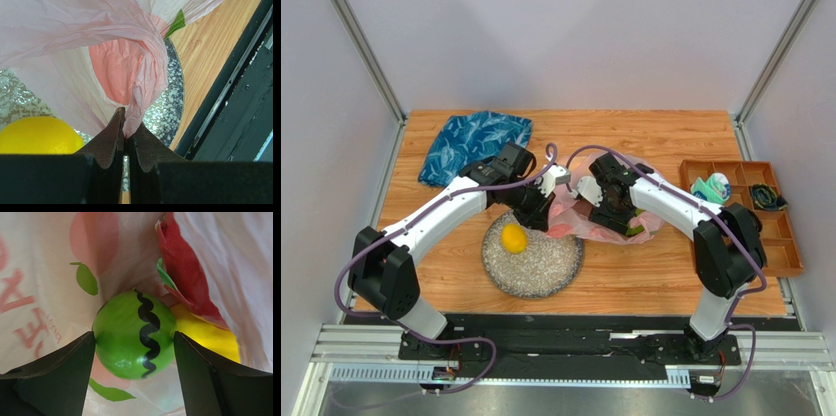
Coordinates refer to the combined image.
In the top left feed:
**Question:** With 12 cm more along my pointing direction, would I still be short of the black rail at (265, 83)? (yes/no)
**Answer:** Yes.

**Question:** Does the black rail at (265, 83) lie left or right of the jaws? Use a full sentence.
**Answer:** In the photo, the black rail at (265, 83) is found to the right of the gripper.

